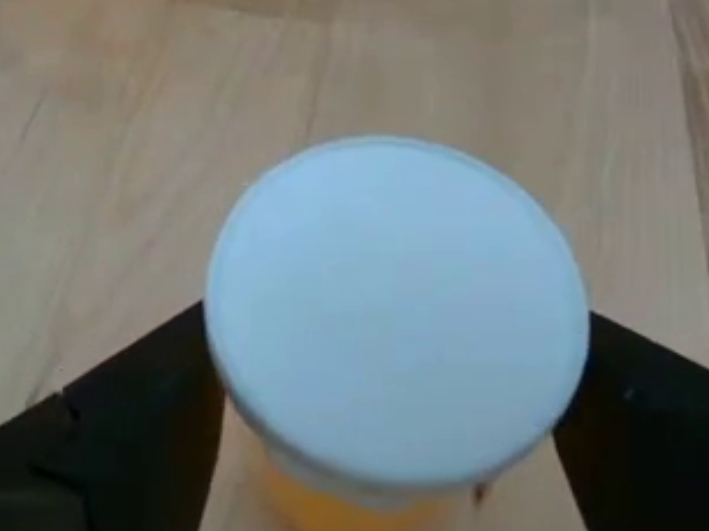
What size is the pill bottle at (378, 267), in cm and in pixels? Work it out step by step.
Real span ~ 4.3 cm
Opposite edges: (332, 143), (463, 492)
Span in the image = sqrt((463 - 332)**2 + (492 - 143)**2) = 373 px
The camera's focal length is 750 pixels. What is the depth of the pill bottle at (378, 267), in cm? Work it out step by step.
Depth = focal length * real span / span in the image = 750 * 4.3 / 373 = 8.6 cm
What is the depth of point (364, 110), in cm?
18.5
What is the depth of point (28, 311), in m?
0.15
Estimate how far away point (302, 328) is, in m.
0.08
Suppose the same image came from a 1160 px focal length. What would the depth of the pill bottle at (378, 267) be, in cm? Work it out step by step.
Depth = focal length * real span / span in the image = 1160 * 4.3 / 373 = 13.4 cm
